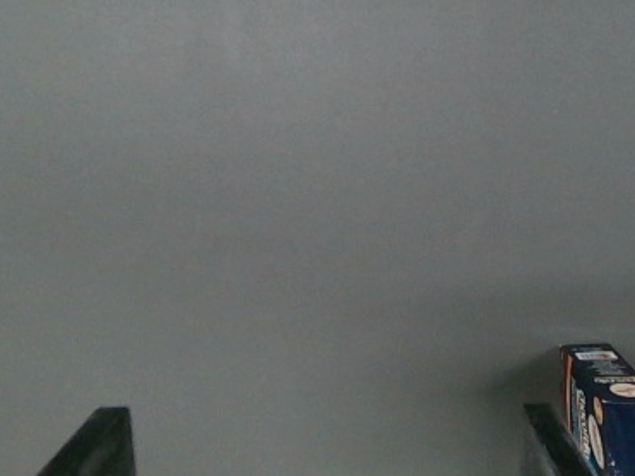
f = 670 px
Work out how far the point at (308,249) is from the camera's viewpoint. Answer in centimetres. Answer in a sentence.
The estimated depth of the point at (308,249) from the camera is 57.8cm.
What is the depth value of the point at (553,288), in centimetres? Answer in a sentence.
The camera sees the point at (553,288) at a depth of 56.9cm.
Distance, the point at (151,245) to the point at (551,199), in centimetres? Answer in a sentence.
The distance from the point at (151,245) to the point at (551,199) is 34.7cm.
What's the depth of the point at (194,259) in this frame, in centimetres? Answer in a sentence.
The camera's distance to the point at (194,259) comes out to 58.8cm.
Depth to the point at (151,245), please. Answer in centimetres. Answer in a sentence.
The distance between the lens and the point at (151,245) is 58.9cm.
If you measured straight from the point at (308,249) to the point at (194,259) with a ruler, what would you get, in centimetres? Answer in a sentence.
As the crow flies, the point at (308,249) to the point at (194,259) is 10.0cm.
Estimate the camera's range to the point at (468,225). Answer in centimetres. Answer in a sentence.
The z-distance from the camera to the point at (468,225) is 56.3cm.
What's the spatial distance between the point at (468,225) and the point at (324,307), in centimetres? Answer in a sentence.
Going straight from the point at (468,225) to the point at (324,307) covers 14.4cm.
